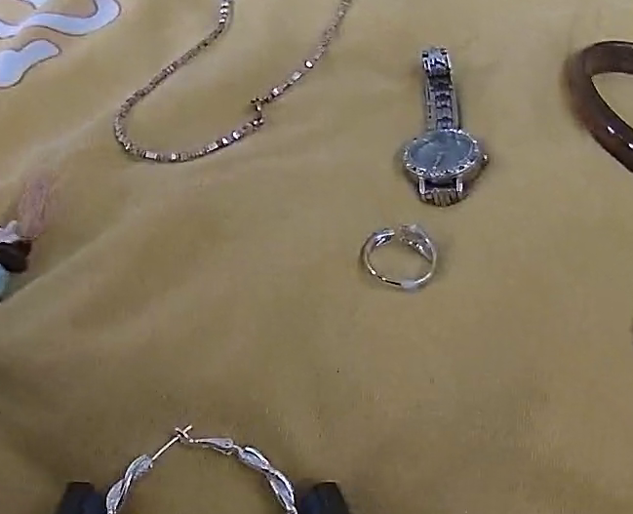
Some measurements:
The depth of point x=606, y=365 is 122 mm.
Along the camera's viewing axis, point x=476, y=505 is 102 mm out.
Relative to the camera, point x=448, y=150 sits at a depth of 170 mm.
